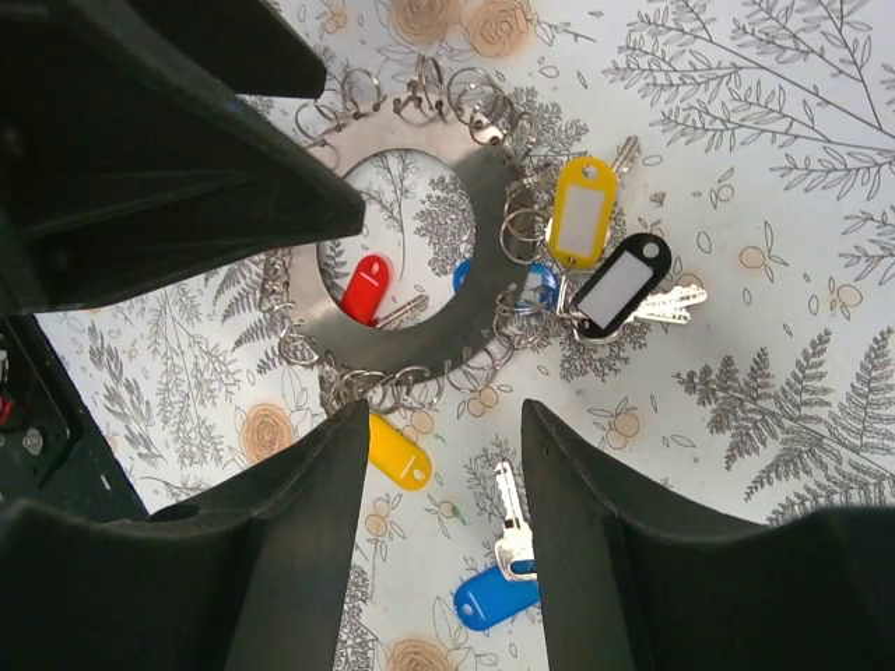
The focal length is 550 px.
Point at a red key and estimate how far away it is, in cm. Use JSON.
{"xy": [368, 285], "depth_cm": 27.2}
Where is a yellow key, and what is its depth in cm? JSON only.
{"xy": [406, 462], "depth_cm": 26.6}
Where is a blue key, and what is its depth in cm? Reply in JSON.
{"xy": [490, 600], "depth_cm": 24.8}
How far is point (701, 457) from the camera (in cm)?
21.3
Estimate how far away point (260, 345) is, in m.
0.306
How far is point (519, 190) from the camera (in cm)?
23.9
